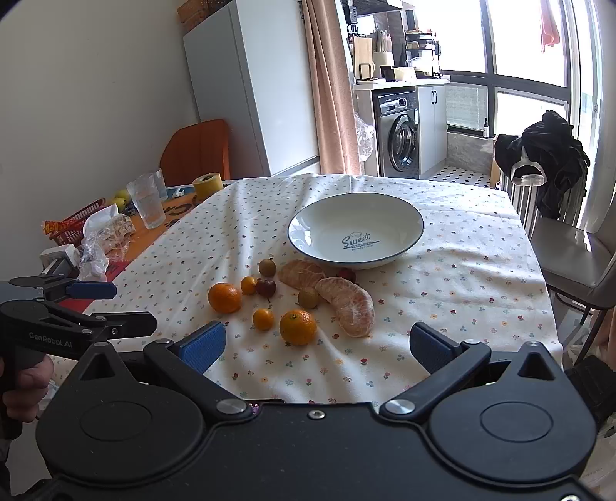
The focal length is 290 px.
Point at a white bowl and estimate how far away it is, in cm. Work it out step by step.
Pixel: (349, 230)
Edge pixels: (287, 231), (422, 231)
Size in pixels = 422 - 287 = 135 px
Actual size: about 20.3 cm
Depth = focal length * actual size / size in pixels = 290 * 20.3 / 135 = 43.6 cm
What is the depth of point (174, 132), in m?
1.331
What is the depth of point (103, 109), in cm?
98.0
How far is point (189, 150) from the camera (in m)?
1.287
